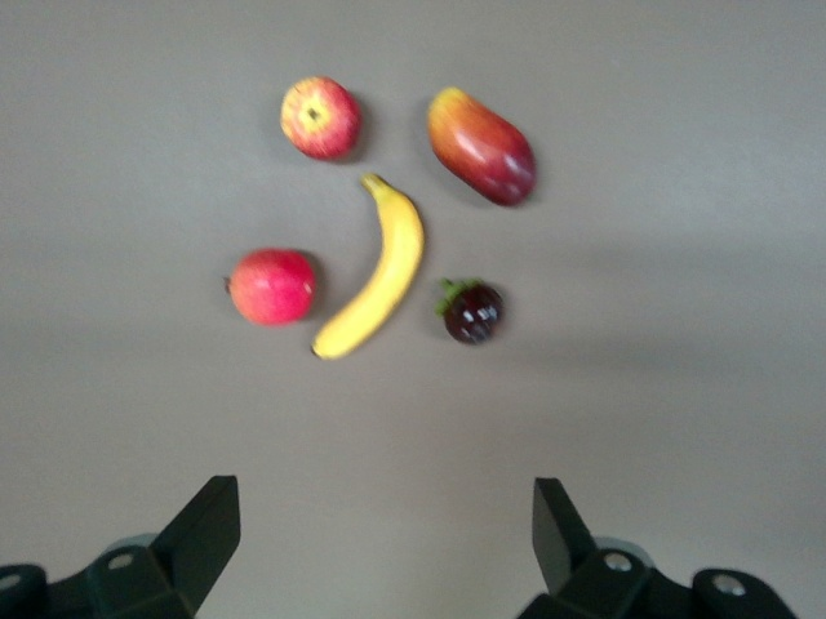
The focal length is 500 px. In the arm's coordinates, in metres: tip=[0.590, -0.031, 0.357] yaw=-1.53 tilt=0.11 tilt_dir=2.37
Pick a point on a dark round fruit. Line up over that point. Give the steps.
Dark round fruit: pixel (471, 315)
Going straight down, the gripper lands at: (434, 318)
Offset right in the image ≈ 0.037 m
Offset up in the image ≈ 0.011 m
Image right, in the arm's axes = (cos(yaw), sin(yaw)) = (cos(-1.53), sin(-1.53)) = (0.041, -0.999)
Image up, in the arm's axes = (-sin(yaw), cos(yaw)) = (0.999, 0.041)
Move = offset right · image right + offset up · image up = 0.037 · (0.041, -0.999) + 0.011 · (0.999, 0.041) = (0.013, -0.037) m
New position = tip + move = (0.590, -0.031) + (0.013, -0.037) = (0.603, -0.068) m
Distance to move = √(0.013² + (-0.037)²) = 0.039 m
Lined up already (within 0.02 m)? 0.039 ≥ 0.02, so no
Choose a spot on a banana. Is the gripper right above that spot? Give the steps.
Banana: pixel (351, 328)
Going straight down, the gripper lands at: (434, 318)
Offset right in the image ≈ -0.080 m
Offset up in the image ≈ -0.004 m
Image right, in the arm's axes = (cos(yaw), sin(yaw)) = (cos(-1.53), sin(-1.53)) = (0.041, -0.999)
Image up, in the arm's axes = (-sin(yaw), cos(yaw)) = (0.999, 0.041)
Move = offset right · image right + offset up · image up = -0.080 · (0.041, -0.999) + (-0.004) · (0.999, 0.041) = (-0.007, 0.080) m
New position = tip + move = (0.590, -0.031) + (-0.007, 0.080) = (0.583, 0.049) m
Distance to move = √((-0.007)² + 0.080²) = 0.080 m
Lined up (within 0.02 m)? 0.080 ≥ 0.02, so no
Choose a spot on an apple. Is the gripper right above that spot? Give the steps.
Apple: pixel (319, 112)
Going straight down, the gripper lands at: (434, 318)
Offset right in the image ≈ -0.092 m
Offset up in the image ≈ 0.193 m
Image right, in the arm's axes = (cos(yaw), sin(yaw)) = (cos(-1.53), sin(-1.53)) = (0.041, -0.999)
Image up, in the arm's axes = (-sin(yaw), cos(yaw)) = (0.999, 0.041)
Move = offset right · image right + offset up · image up = -0.092 · (0.041, -0.999) + 0.193 · (0.999, 0.041) = (0.189, 0.100) m
New position = tip + move = (0.590, -0.031) + (0.189, 0.100) = (0.779, 0.069) m
Distance to move = √(0.189² + 0.100²) = 0.214 m
Lined up (within 0.02 m)? 0.214 ≥ 0.02, so no
